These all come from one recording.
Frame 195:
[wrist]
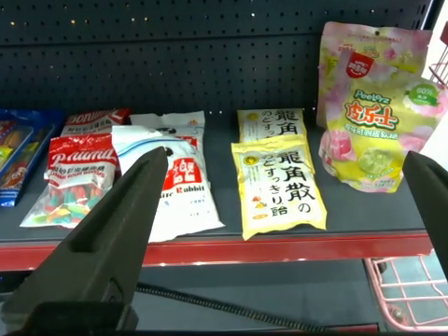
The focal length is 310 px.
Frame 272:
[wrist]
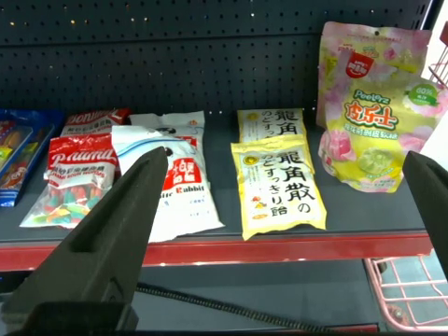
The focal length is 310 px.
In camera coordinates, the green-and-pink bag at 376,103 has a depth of 405 mm.
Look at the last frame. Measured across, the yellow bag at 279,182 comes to 113 mm.
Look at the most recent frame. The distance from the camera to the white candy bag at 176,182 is 432 mm.
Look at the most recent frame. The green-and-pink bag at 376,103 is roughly 144 mm across.
